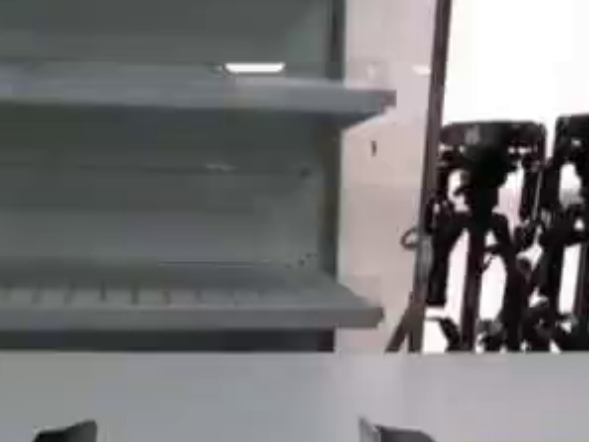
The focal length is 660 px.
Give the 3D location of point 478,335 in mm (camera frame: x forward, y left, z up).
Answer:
(1290, -341, -220)

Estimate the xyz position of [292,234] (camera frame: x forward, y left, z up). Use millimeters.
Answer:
(1469, 11, -32)

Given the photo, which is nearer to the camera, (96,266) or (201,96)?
(201,96)

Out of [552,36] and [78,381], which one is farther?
[552,36]

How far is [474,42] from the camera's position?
1810 millimetres

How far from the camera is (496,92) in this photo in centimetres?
184.2

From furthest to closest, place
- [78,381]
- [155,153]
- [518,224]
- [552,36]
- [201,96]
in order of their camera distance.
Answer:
[552,36] → [155,153] → [518,224] → [201,96] → [78,381]

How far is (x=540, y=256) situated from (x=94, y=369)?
1049 millimetres

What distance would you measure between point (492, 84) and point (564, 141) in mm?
523

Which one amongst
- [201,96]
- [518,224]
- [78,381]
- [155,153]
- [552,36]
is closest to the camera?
[78,381]

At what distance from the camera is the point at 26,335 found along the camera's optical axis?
4.249ft

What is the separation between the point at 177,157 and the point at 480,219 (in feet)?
2.039

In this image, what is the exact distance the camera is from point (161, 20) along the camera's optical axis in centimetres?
139.0

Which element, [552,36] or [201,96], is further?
[552,36]

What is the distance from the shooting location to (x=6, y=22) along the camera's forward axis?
1.307 meters

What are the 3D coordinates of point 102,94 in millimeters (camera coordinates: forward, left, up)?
(1002, 301, 197)

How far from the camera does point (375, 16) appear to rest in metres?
1.296

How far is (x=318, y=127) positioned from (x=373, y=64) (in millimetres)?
213

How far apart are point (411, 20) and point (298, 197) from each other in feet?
1.571

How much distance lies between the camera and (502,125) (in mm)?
1266

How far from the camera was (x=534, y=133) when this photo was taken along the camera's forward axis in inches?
48.14

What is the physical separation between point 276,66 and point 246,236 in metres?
0.374

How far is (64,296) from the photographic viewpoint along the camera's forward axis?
1.084 meters
